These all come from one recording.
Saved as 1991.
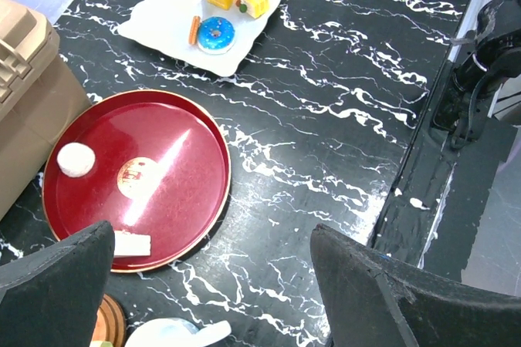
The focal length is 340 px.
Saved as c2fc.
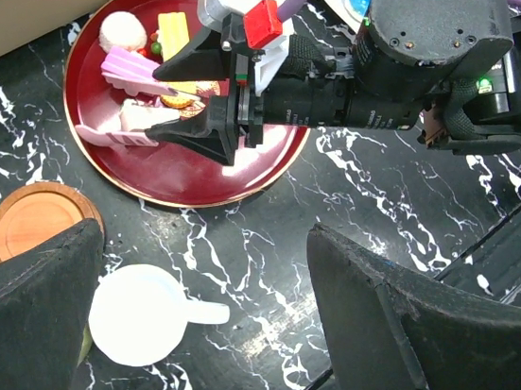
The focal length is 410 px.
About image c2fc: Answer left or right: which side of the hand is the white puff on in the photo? left
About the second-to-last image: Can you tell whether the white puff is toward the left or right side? left
